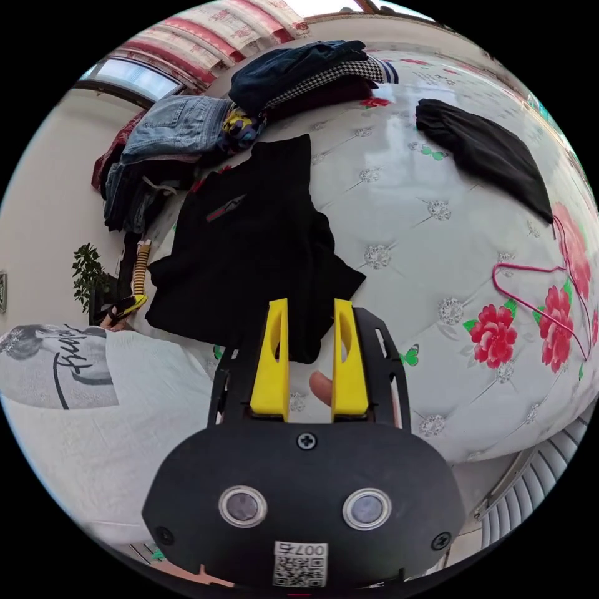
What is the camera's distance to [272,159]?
372mm

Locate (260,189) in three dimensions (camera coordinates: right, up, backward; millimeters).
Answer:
(-97, 288, -375)

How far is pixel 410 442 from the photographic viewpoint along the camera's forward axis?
40 millimetres

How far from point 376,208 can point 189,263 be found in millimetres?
489

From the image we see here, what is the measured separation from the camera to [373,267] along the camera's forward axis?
25.4 centimetres

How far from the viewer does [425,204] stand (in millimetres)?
220

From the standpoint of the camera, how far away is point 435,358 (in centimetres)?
20.0

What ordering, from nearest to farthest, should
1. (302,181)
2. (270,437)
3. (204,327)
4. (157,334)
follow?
1. (270,437)
2. (302,181)
3. (204,327)
4. (157,334)

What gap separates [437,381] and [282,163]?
54.5 centimetres

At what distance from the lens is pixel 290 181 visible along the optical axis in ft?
1.059

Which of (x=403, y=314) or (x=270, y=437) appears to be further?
(x=403, y=314)

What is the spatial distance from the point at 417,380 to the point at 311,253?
0.258m

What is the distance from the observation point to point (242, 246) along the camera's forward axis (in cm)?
36.7

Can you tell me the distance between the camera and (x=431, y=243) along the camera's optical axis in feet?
0.708

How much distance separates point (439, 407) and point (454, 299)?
0.163m

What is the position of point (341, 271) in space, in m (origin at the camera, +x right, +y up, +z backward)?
(0.066, 0.052, -0.265)

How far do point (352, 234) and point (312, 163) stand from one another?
0.748 ft

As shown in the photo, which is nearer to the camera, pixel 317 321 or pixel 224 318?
pixel 317 321

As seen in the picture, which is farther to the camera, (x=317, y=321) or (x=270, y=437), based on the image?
(x=317, y=321)

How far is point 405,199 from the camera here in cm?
23.5

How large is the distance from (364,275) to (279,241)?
166 mm

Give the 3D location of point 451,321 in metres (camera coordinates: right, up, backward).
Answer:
(0.221, -0.023, -0.195)

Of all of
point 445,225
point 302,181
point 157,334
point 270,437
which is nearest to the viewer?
point 270,437
